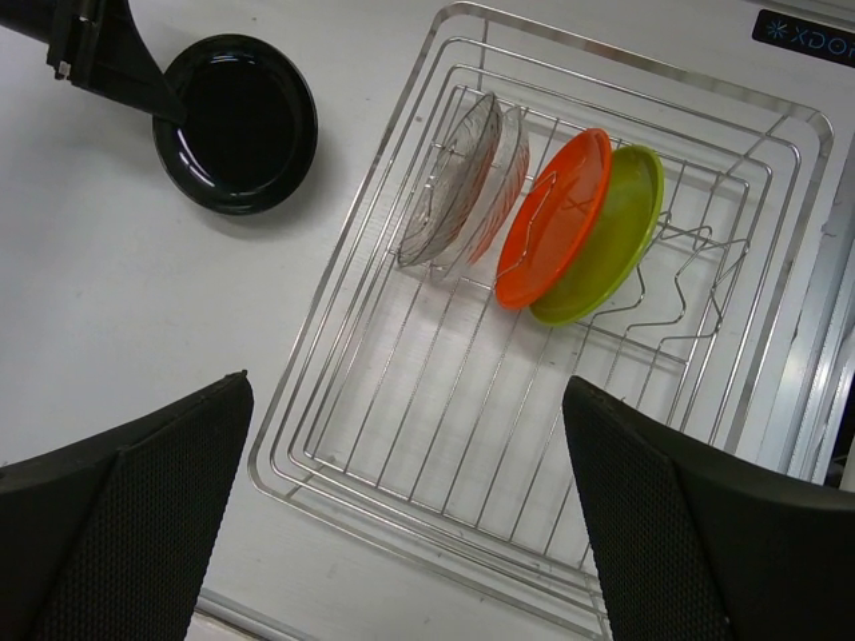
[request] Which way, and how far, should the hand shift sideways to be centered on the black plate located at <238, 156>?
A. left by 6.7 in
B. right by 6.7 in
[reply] A
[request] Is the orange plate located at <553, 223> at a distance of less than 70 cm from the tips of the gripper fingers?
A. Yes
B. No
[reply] A
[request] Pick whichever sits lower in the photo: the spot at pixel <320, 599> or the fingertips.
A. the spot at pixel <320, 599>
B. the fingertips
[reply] A
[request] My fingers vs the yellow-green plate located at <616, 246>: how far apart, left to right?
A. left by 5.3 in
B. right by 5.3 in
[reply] B
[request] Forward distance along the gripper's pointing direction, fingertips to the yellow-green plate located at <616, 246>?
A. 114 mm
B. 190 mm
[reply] B
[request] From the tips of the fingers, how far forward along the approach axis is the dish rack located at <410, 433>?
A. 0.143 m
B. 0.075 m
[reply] A
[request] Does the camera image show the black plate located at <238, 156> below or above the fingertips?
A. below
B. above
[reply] B
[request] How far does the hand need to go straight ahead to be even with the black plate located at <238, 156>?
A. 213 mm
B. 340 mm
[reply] B
